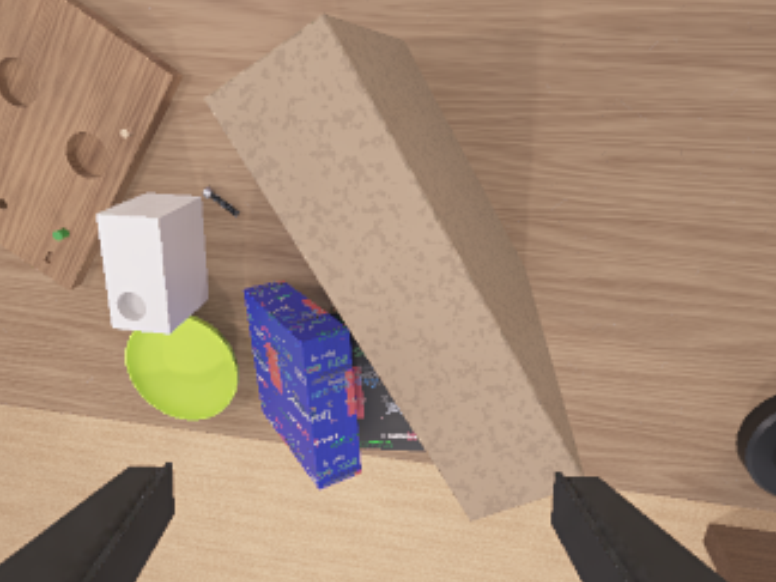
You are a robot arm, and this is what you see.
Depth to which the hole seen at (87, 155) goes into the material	0.012 m
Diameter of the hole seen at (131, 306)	0.023 m
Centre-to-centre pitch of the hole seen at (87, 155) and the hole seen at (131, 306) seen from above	0.112 m
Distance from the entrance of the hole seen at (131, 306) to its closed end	0.012 m
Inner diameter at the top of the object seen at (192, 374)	0.098 m
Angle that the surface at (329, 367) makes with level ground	38 deg
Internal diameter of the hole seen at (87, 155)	0.035 m
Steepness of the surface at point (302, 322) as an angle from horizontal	89 deg
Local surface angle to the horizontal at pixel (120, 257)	0 deg
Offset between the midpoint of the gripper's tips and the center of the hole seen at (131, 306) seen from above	0.234 m
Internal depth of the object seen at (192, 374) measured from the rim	0.023 m
